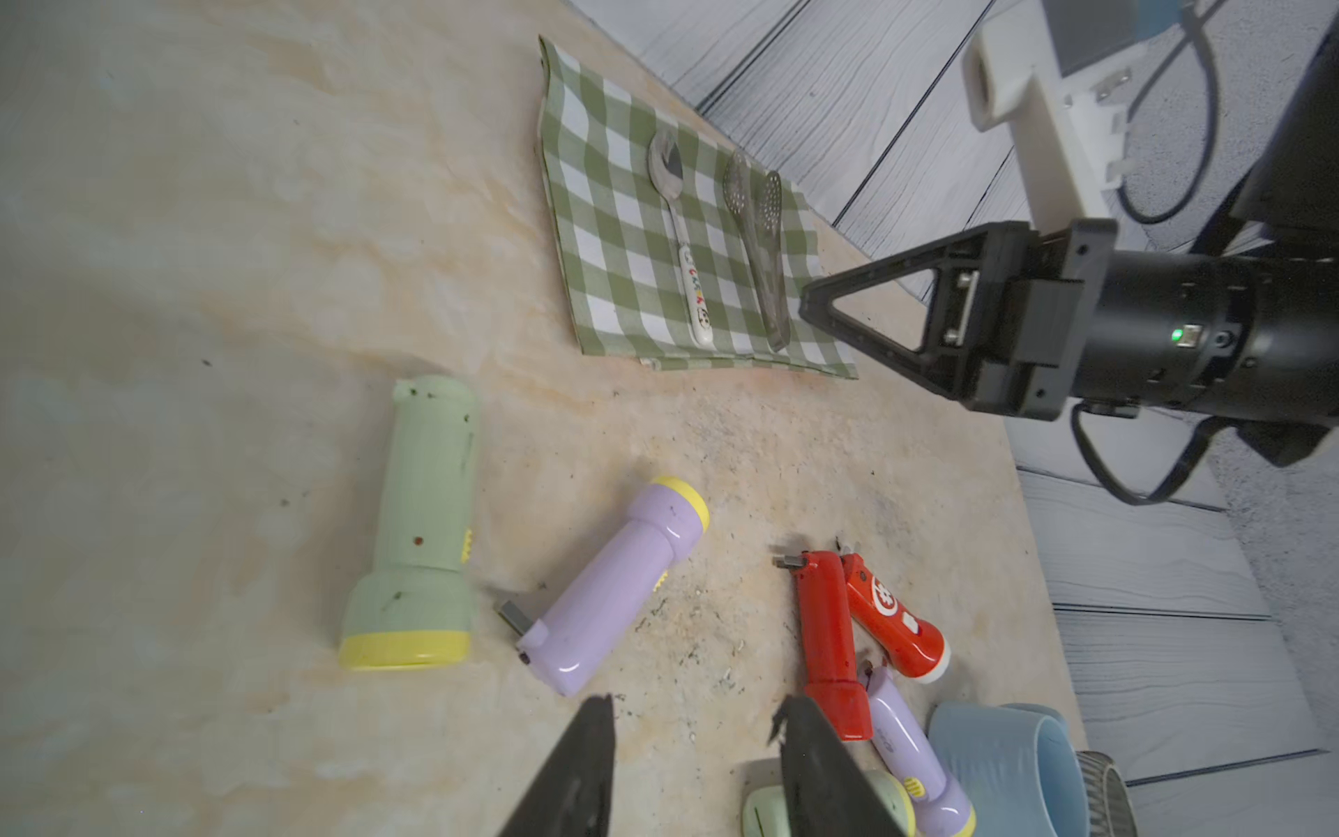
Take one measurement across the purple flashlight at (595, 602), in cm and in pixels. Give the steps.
Actual size: about 12.6 cm
Edges: (525, 661), (707, 510)
Size in the image = sqrt((707 - 525)^2 + (661 - 510)^2) = 236 px
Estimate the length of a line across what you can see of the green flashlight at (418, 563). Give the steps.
Actual size: about 11.8 cm
Edges: (399, 670), (452, 377)
Size in the image = sqrt((452 - 399)^2 + (670 - 377)^2) = 298 px
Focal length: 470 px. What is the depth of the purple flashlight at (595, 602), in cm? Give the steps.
Depth = focal length * actual size / size in the image = 470 * 12.6 / 236 = 25.1 cm
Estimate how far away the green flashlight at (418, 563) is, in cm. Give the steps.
Depth = focal length * actual size / size in the image = 470 * 11.8 / 298 = 18.6 cm
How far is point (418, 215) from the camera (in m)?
0.264
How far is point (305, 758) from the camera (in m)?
0.174
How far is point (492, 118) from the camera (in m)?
0.315
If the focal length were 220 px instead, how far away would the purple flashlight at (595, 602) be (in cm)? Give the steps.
Depth = focal length * actual size / size in the image = 220 * 12.6 / 236 = 11.7 cm
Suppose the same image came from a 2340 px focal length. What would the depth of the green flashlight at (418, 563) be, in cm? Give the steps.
Depth = focal length * actual size / size in the image = 2340 * 11.8 / 298 = 92.7 cm
